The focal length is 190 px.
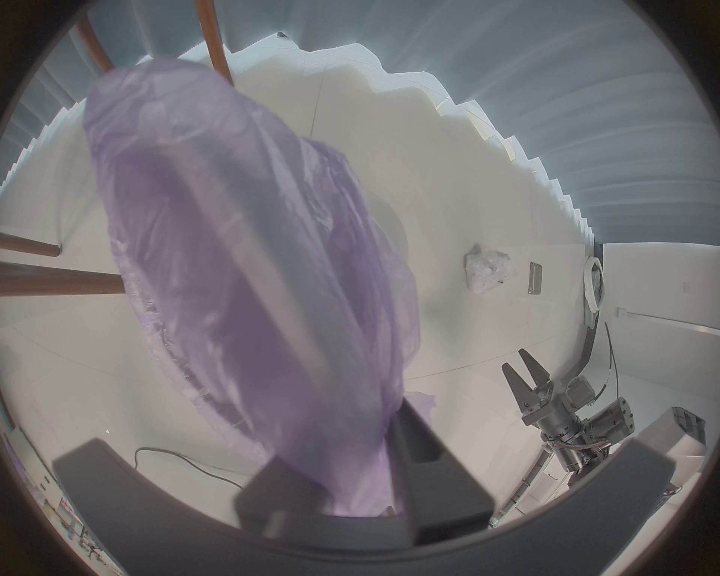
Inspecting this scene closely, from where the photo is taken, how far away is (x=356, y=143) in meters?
0.341

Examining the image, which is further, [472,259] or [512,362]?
[512,362]

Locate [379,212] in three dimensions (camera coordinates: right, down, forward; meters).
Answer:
(0.038, -0.150, 0.369)

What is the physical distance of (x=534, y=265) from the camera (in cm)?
58.0

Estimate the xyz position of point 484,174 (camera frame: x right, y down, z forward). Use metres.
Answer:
(0.366, -0.336, 0.463)

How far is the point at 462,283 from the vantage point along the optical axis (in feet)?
1.491

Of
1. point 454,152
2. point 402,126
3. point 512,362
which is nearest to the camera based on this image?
point 402,126

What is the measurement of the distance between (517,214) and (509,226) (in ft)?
0.266

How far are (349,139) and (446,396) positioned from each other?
2.213 feet

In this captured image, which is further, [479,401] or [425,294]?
[479,401]

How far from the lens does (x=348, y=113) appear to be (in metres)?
0.329

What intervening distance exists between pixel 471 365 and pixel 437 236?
1.253ft

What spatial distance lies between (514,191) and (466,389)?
67.5 cm

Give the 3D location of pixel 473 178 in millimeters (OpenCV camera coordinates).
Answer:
(312, -303, 447)

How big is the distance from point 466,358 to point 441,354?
106mm

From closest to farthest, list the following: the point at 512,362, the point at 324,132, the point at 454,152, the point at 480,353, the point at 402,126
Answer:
1. the point at 324,132
2. the point at 402,126
3. the point at 454,152
4. the point at 480,353
5. the point at 512,362

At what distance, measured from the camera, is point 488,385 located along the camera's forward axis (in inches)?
21.39

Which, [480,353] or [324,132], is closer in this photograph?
[324,132]

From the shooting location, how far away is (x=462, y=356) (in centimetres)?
47.8

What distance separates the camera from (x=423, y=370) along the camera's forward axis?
0.437m

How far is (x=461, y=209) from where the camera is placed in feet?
1.435

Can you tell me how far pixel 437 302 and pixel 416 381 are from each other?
0.199m

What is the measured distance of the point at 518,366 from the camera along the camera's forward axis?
602 millimetres
